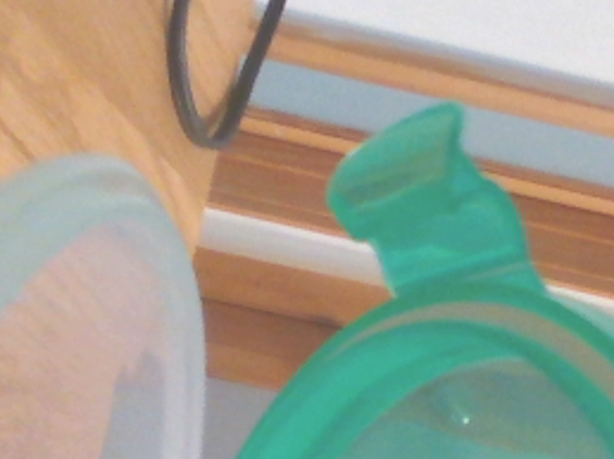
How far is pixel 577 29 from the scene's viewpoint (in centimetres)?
91.7

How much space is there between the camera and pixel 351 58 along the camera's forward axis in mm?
1025

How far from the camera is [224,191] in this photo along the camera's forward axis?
2300mm

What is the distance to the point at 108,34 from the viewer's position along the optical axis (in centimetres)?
43.8

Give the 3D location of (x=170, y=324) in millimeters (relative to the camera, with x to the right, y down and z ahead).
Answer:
(-20, 14, 219)

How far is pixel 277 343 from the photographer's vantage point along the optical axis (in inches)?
107.59

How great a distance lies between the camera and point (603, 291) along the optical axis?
2.298 m

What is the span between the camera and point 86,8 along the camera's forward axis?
41.4 centimetres

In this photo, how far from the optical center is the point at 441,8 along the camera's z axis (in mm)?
929

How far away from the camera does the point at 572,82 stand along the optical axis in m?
1.000
